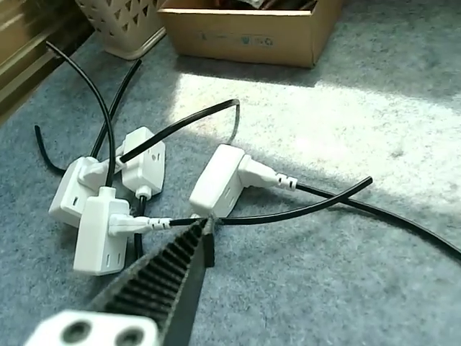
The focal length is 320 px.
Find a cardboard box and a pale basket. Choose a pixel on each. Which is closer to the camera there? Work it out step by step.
Cardboard box: at (245, 29), depth ~ 27.7 cm
Pale basket: at (118, 25), depth ~ 33.1 cm
Comparison: 27.7 < 33.1
Closer: cardboard box
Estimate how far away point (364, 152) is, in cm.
22.2
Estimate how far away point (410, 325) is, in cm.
16.2
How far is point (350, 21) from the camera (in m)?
0.300
